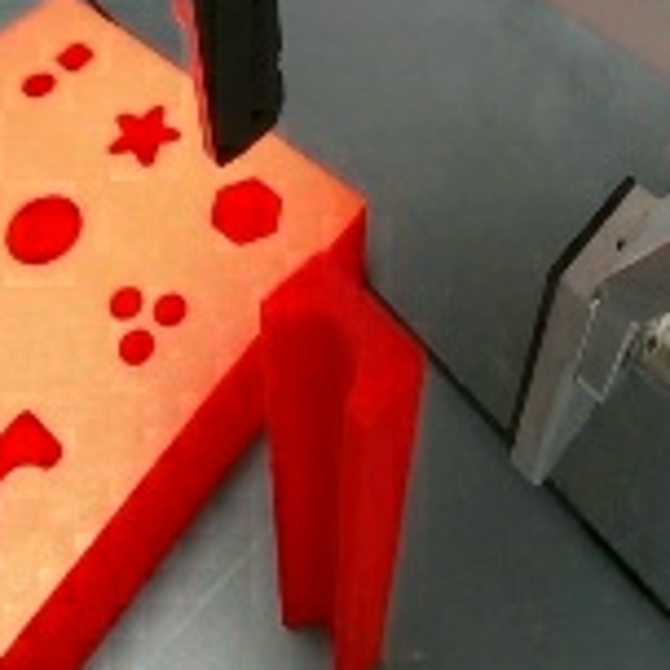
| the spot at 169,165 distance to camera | 0.353 metres |
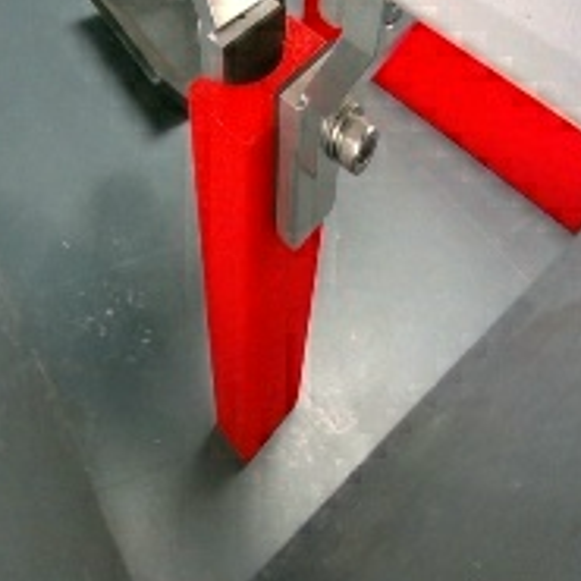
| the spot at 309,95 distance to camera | 0.118 metres |
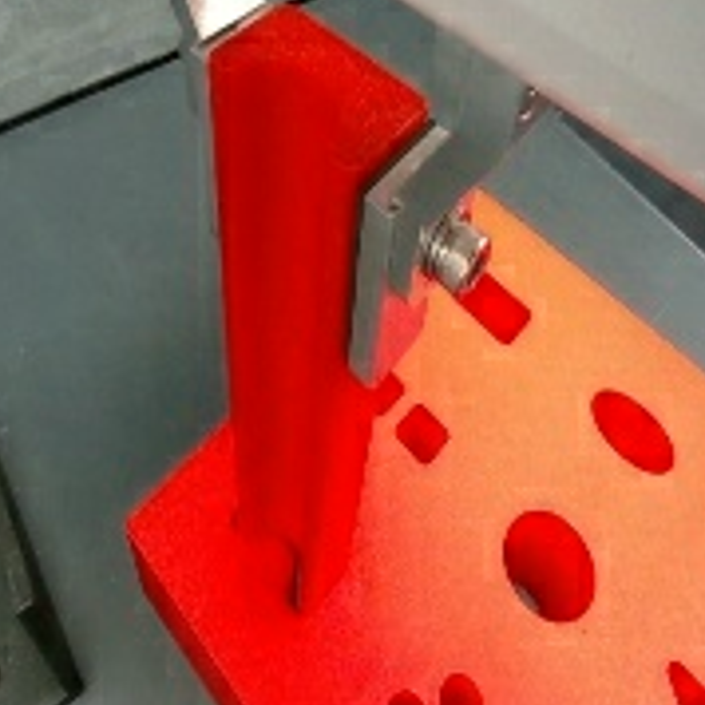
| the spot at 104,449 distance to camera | 0.298 metres |
